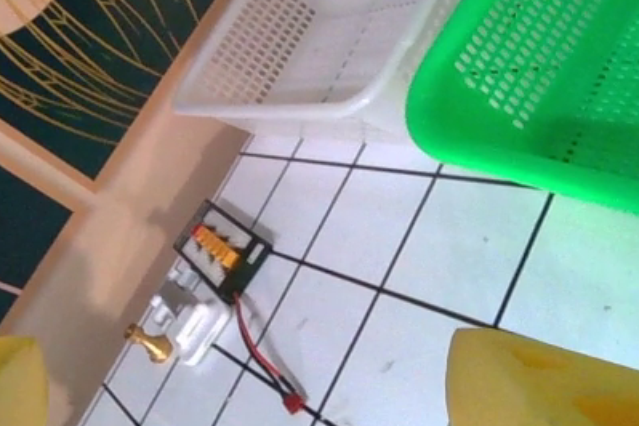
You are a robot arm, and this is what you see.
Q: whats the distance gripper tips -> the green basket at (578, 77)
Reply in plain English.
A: About 42.0 cm straight-line.
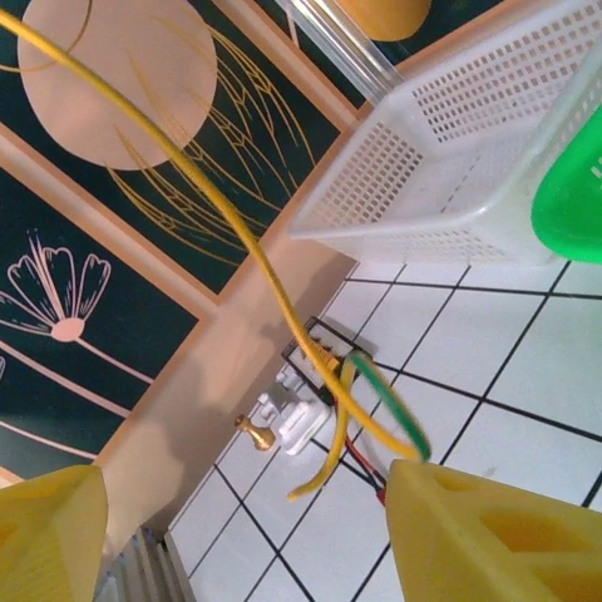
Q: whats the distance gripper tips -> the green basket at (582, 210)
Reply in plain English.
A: About 31.2 cm straight-line.
